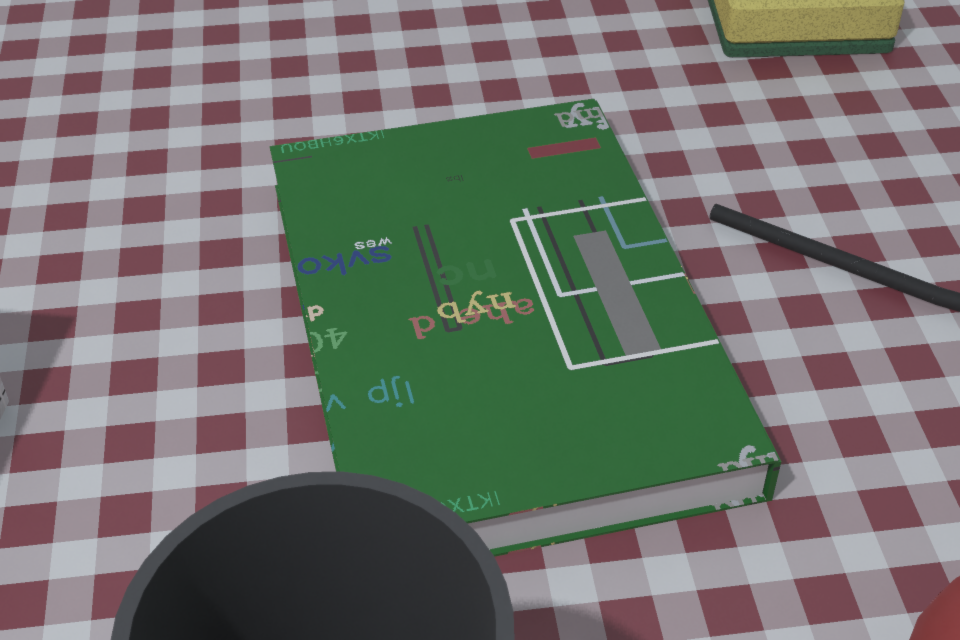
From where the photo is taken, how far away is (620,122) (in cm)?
51.1

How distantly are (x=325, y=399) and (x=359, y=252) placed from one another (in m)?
0.062

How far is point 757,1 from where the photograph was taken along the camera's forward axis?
1.720 feet

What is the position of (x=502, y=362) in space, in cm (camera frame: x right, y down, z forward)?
(0.7, 1.2, 39.9)

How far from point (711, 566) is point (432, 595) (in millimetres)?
134

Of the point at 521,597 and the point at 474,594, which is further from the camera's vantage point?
the point at 521,597

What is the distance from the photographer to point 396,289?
1.381 ft

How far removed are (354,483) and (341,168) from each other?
0.230 meters

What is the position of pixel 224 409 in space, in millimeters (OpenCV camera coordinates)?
(-76, 27, 411)

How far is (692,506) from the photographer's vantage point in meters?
0.382

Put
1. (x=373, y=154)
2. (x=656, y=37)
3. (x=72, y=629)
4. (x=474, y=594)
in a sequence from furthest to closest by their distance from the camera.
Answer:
(x=656, y=37), (x=373, y=154), (x=72, y=629), (x=474, y=594)

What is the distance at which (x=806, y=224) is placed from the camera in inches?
18.49

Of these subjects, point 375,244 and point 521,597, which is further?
point 375,244

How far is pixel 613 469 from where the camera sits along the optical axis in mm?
371

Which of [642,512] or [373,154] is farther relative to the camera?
[373,154]

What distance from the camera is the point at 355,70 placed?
535 millimetres

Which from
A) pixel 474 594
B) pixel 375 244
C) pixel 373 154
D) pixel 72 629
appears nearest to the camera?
pixel 474 594

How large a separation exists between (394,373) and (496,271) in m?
0.052

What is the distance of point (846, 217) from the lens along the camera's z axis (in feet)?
1.549

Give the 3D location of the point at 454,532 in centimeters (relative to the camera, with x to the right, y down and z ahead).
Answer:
(-0.4, 3.7, 24.1)

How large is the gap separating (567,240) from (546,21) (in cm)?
15.5

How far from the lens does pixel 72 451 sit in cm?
40.0

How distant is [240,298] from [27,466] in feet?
0.285
